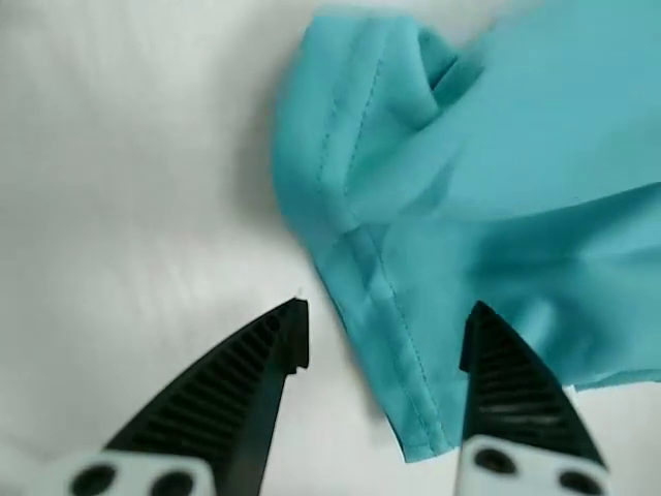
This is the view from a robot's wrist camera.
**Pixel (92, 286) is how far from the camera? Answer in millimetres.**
The camera is 162 mm from pixel (92, 286).

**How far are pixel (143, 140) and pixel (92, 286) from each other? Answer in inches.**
Approximately 2.2 in.

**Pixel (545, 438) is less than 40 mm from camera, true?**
Nope.

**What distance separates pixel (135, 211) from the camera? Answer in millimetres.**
That's 151 mm.

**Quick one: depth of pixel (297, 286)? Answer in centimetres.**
Pixel (297, 286) sits about 16.2 cm away.

